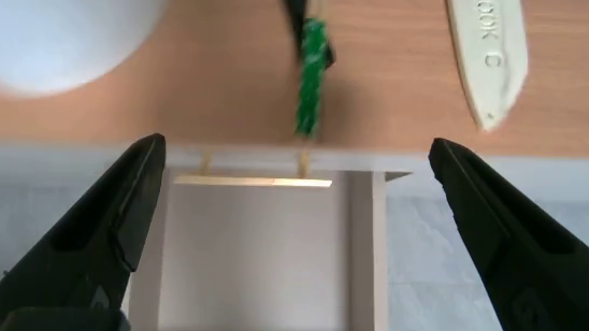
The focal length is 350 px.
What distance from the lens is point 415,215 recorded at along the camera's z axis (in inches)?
37.48

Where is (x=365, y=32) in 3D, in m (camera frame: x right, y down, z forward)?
(0.047, -0.087, 0.232)

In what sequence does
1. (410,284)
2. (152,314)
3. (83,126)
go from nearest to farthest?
(83,126) → (152,314) → (410,284)

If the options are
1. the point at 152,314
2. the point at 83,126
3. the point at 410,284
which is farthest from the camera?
the point at 410,284

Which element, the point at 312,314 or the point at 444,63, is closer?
the point at 444,63

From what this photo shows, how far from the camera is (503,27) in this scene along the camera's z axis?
9.22 inches

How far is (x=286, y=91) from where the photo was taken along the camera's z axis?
22.0cm

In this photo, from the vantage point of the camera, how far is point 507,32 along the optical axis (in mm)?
234

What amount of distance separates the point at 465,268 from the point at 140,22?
38.48 inches

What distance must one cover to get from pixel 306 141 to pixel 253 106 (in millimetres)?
39

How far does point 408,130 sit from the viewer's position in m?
0.221

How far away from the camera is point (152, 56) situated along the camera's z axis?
21.3 cm

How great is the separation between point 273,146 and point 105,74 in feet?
0.366

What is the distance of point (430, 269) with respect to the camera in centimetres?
93.4

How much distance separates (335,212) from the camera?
0.610 meters

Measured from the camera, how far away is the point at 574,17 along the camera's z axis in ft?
0.814

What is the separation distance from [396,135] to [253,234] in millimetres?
427

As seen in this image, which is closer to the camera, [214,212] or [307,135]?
[307,135]

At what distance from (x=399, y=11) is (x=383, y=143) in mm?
92

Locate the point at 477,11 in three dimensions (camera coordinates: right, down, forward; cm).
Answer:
(11.9, -10.1, 23.3)

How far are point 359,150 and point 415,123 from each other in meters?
0.040

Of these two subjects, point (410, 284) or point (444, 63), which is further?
point (410, 284)

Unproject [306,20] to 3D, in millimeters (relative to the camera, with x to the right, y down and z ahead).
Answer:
(8, -91, 219)
